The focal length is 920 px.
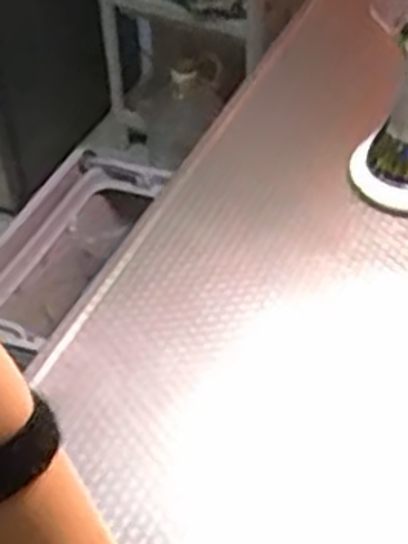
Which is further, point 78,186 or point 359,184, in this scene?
point 78,186

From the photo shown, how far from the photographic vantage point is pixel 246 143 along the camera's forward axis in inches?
41.82

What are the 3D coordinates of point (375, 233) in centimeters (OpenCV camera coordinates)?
(15.0, -3.4, 79.9)

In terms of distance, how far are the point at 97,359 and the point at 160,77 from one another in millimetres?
1706

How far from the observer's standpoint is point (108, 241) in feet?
3.386

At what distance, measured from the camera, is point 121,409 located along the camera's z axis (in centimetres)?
67.9

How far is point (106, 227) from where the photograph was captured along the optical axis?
3.447 ft

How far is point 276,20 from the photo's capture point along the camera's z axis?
2.127 meters

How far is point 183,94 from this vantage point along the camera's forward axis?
2.079 m

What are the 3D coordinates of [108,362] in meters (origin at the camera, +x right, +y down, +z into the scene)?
(-0.069, 0.066, 0.689)

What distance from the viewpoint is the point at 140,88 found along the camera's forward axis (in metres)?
2.329

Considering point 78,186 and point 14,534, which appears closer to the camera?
point 14,534

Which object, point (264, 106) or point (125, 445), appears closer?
point (125, 445)

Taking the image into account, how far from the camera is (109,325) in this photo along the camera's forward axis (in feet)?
2.365

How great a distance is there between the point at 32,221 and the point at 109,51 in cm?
144.6

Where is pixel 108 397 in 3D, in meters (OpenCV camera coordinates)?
(-0.069, 0.091, 0.682)

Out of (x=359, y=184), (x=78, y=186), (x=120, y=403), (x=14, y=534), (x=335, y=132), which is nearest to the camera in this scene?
(x=14, y=534)

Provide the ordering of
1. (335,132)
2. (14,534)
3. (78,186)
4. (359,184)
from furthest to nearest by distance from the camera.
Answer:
(78,186) → (335,132) → (359,184) → (14,534)

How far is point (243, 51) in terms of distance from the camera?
205.2cm

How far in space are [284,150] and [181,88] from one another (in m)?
1.107

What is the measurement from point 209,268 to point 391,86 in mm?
258

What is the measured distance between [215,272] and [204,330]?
71 mm

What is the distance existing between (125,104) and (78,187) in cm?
145.0
